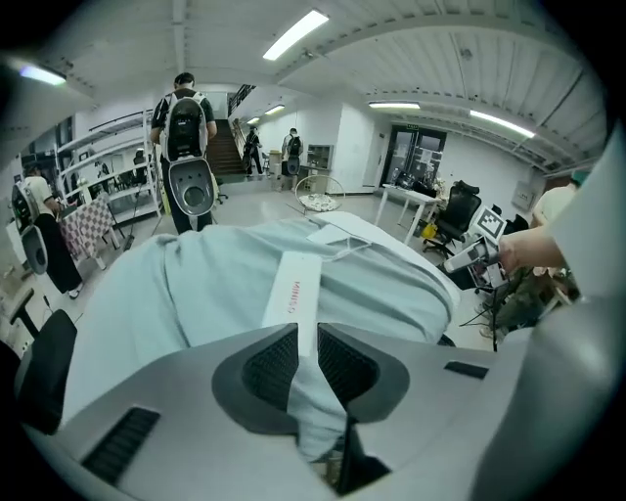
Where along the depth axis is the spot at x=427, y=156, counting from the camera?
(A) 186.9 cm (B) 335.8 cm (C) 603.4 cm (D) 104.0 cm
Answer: B
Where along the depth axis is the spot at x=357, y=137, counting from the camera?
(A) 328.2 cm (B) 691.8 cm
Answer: A
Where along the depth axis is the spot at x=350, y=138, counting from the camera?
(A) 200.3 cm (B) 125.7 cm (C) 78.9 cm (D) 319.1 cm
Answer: D
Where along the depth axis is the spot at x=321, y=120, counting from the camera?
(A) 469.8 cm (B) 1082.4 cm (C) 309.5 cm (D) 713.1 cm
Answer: C
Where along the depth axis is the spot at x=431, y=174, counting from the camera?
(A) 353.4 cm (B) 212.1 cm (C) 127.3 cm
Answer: B
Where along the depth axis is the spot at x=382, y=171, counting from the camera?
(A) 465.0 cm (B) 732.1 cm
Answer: A
